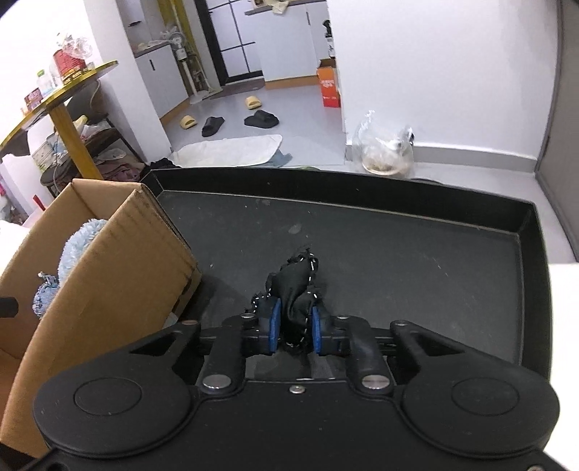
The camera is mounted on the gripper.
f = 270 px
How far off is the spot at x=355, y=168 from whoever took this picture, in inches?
42.4
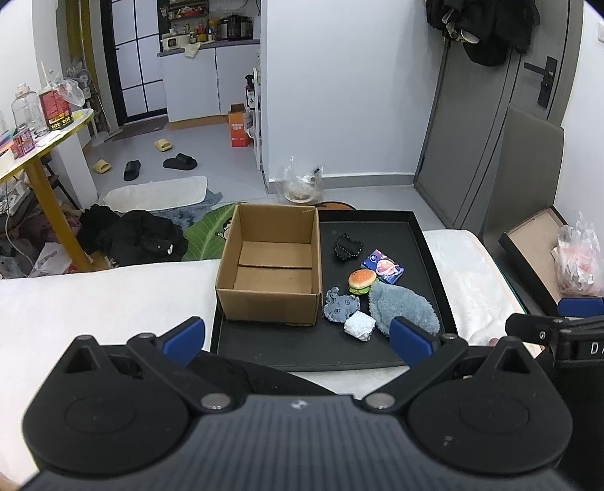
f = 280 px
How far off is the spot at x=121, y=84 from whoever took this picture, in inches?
83.7
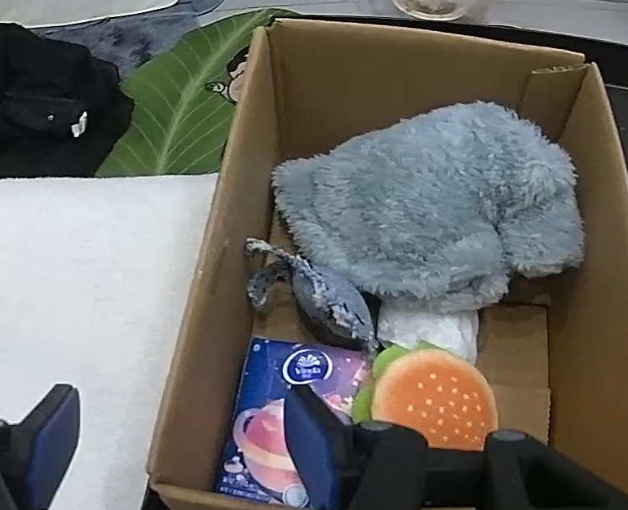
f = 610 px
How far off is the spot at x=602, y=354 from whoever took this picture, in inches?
8.3
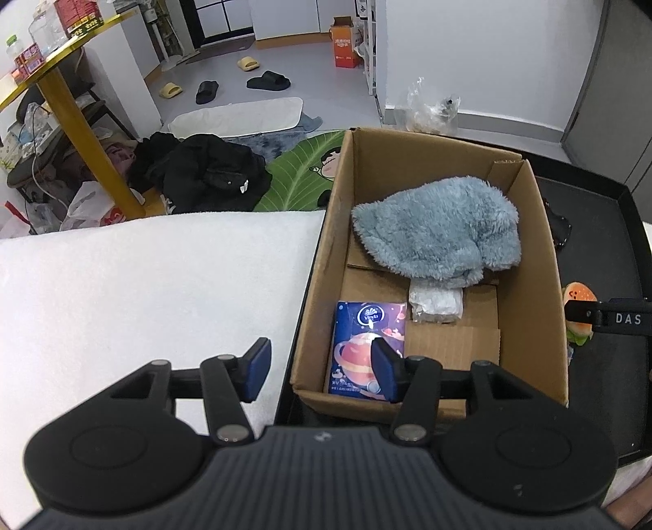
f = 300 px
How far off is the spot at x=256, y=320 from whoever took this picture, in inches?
10.3
